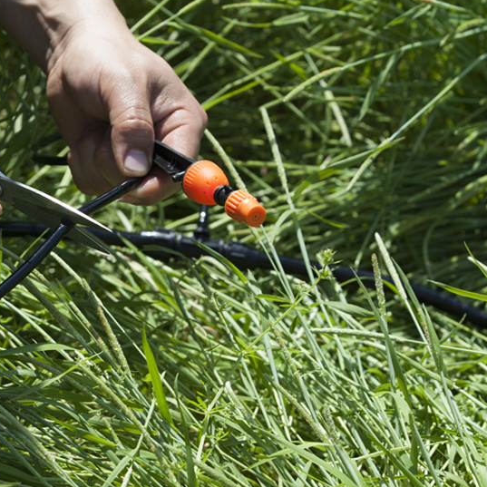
Question: Of the metal blade at (26, 198) and the surface at (347, 228), which lies nearer to the camera? Format: JSON
Answer: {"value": "metal blade at (26, 198)"}

Question: Work out how far the orange nozzle cap at (203, 181) is from the camera's viewpoint. [m] Format: JSON
Answer: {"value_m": 0.619}

Question: Figure out the depth difference between the surface at (423, 57) and the closer surface at (144, 146)
[m] Format: JSON
Answer: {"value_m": 0.246}

Question: What's the distance from my viewpoint to the surface at (149, 67) (m)? Format: JSON
Answer: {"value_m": 0.680}

Question: What distance is there between the orange nozzle cap at (203, 181) and the metal blade at (26, 198) (m)? Format: JSON
Answer: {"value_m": 0.098}

